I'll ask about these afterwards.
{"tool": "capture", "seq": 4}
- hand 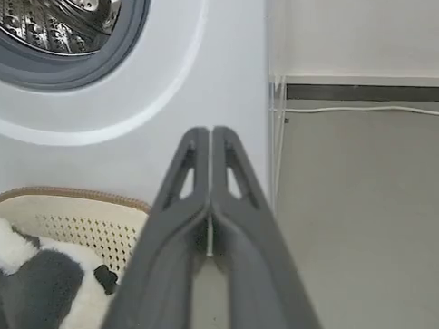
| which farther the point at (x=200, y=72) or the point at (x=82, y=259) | The point at (x=82, y=259) |
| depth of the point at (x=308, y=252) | 75.8 centimetres |
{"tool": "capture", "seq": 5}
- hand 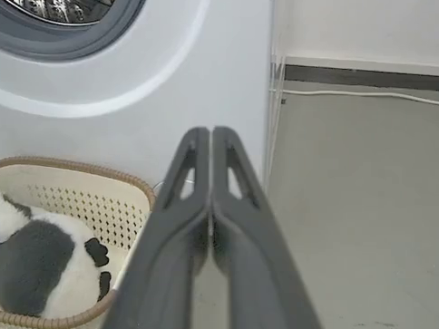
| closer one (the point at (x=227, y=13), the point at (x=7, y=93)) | The point at (x=227, y=13) |
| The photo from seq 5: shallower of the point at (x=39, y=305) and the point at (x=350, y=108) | The point at (x=39, y=305) |
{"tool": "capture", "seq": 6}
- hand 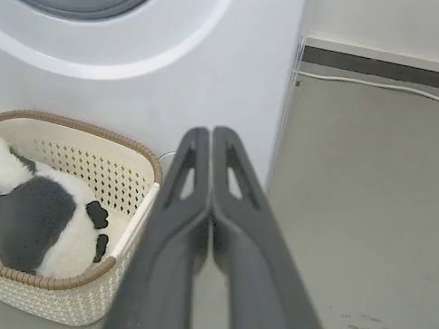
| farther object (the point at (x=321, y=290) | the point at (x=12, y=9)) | The point at (x=321, y=290) |
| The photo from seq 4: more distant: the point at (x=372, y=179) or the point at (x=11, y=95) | The point at (x=372, y=179) |
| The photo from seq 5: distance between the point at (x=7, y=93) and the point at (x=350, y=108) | 73.3 centimetres |
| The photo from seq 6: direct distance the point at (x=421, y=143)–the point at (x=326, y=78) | 26.3 centimetres |
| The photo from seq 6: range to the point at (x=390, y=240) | 74.6 centimetres |
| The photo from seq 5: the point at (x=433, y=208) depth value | 79.9 centimetres |
